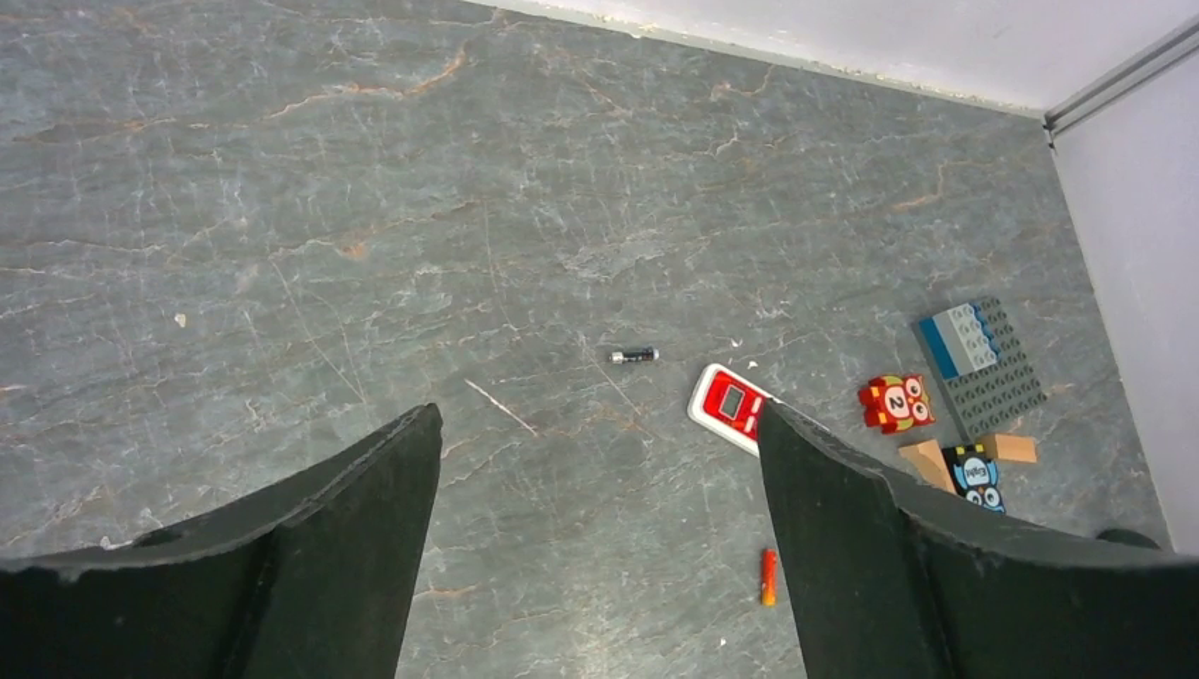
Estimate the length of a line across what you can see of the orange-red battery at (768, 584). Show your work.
Real size: about 4.5 cm
Edge pixels: (768, 548), (768, 606)
Apparent size = 606 - 548 = 58 px
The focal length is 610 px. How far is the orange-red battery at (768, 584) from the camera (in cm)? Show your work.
Distance from the camera = focal length * real size / apparent size = 610 * 4.5 / 58 = 47.3 cm
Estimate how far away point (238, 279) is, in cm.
44.1
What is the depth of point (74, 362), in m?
0.395
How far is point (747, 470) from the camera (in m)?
0.524
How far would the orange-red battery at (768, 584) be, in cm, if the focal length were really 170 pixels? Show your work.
Distance from the camera = focal length * real size / apparent size = 170 * 4.5 / 58 = 13.2 cm
